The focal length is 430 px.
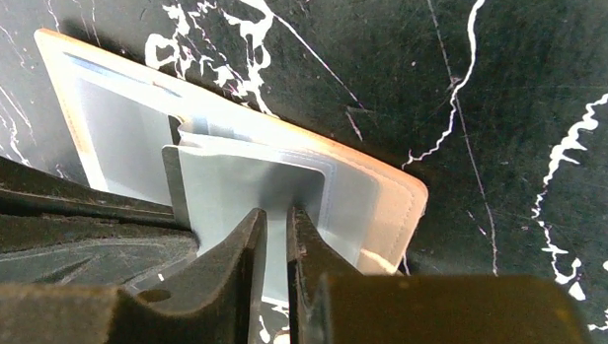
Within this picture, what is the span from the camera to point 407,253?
0.472ft

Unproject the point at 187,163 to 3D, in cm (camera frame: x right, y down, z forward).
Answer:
(-4.0, -0.3, 14.6)

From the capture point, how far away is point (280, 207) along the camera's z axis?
150mm

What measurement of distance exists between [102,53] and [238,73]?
0.062 m

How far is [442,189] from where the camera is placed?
0.120 m

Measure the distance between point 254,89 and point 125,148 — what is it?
8.0cm

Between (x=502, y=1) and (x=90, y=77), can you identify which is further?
(x=90, y=77)

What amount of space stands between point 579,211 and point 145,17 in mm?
137

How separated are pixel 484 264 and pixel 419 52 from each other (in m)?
0.069

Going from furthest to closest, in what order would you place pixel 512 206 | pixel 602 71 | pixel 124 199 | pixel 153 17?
pixel 124 199
pixel 153 17
pixel 512 206
pixel 602 71

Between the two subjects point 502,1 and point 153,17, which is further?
point 153,17

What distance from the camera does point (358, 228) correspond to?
0.141 metres

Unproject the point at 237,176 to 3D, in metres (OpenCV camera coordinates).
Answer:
(-0.023, 0.002, 0.146)

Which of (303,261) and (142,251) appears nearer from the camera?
(303,261)

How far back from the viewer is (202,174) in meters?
0.148

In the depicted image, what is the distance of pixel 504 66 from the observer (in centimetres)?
9.2

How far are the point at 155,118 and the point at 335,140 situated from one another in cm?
7.3

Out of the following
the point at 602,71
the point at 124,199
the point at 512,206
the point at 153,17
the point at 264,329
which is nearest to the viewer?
the point at 602,71

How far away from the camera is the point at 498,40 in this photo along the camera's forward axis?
0.089 m

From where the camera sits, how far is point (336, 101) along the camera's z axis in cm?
12.0

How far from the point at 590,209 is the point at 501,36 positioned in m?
0.048

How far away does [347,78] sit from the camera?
113 millimetres

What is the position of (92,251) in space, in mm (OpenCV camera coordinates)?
(-72, 27, 143)
